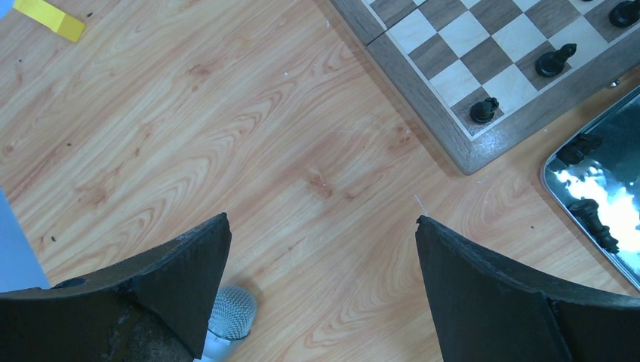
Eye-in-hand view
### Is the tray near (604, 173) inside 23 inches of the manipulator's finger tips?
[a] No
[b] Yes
[b] Yes

